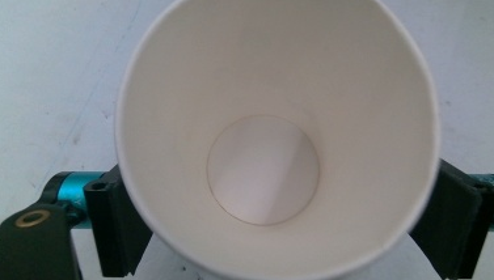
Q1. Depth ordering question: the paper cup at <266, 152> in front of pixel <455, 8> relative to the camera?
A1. Yes

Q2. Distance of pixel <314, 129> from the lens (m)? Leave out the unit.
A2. 0.135

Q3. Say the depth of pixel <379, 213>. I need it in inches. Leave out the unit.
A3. 2.6

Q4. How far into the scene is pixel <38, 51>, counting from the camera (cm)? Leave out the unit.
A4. 16.1

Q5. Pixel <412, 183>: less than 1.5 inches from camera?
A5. No

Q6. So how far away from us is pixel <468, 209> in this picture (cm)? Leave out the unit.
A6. 6.8

